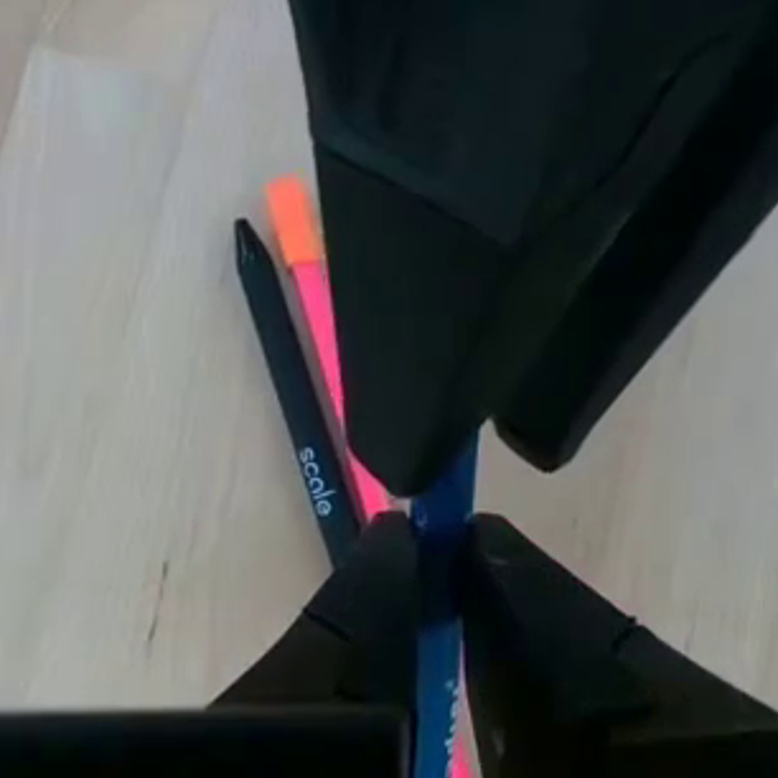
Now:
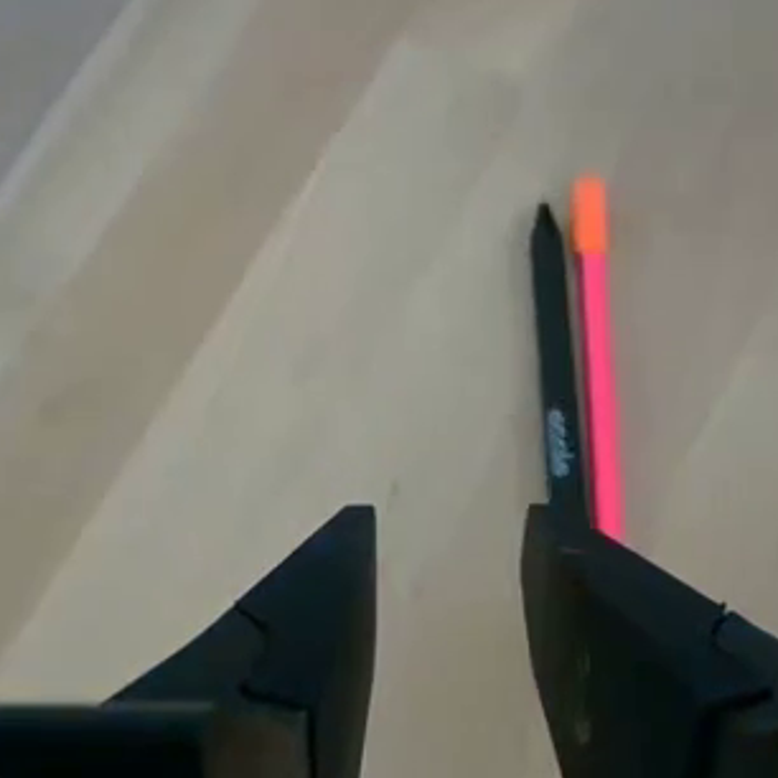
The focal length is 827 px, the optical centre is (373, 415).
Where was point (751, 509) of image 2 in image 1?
[524, 491]
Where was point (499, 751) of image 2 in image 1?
out of view
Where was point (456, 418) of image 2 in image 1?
[207, 480]
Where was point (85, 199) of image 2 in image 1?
out of view
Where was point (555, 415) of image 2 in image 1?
[306, 453]
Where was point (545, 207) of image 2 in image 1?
[243, 223]
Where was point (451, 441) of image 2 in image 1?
[208, 506]
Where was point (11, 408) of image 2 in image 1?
out of view
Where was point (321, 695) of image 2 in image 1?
on the gripper
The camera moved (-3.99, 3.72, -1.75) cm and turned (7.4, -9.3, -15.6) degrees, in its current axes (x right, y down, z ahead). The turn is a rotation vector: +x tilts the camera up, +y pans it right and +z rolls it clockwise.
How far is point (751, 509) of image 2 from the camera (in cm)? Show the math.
In image 1: (524, 491)
Lens distortion: small
Corrected for the turn = (524, 491) rotated by (-7.4, 9.3, 15.6) degrees = (629, 665)
Shift in y = 665 - 509 = 156 px
Pixels from centre = 665 - 415 = 250 px
Depth = (focal length * move down - pixels from centre * move ahead) / shift = (827 * 3.72 - 250 * (-1.75)) / 156 = (3076.44 - (-437.5)) / 156 = 3513.94 / 156 = 22.5 cm
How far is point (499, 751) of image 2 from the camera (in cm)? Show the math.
In image 1: out of view, so can't triangulate
Depth by eye: about 21.7 cm
